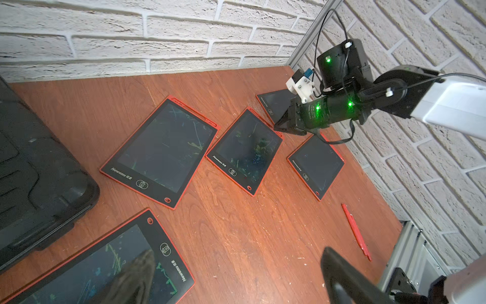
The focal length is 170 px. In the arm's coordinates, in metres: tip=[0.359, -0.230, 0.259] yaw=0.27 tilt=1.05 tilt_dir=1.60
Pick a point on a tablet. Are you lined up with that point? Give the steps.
Tablet: pixel (154, 164)
Going straight down, the gripper lands at: (185, 259)
Error right in the image ~ -0.085 m
Error up in the image ~ 0.153 m
Image right, in the arm's axes = (cos(yaw), sin(yaw)) = (cos(0.27), sin(0.27)) = (0.964, 0.267)
Image up, in the arm's axes = (-sin(yaw), cos(yaw)) = (-0.267, 0.964)
Move = error right * image right + error up * image up = -0.085 * (0.964, 0.267) + 0.153 * (-0.267, 0.964) = (-0.123, 0.125) m
New position = tip + move = (0.359, -0.230) + (-0.123, 0.125) = (0.236, -0.105) m
Distance to move = sqrt((-0.123)**2 + 0.125**2) = 0.175 m
Lined up (within 0.02 m)? 0.175 >= 0.02, so no
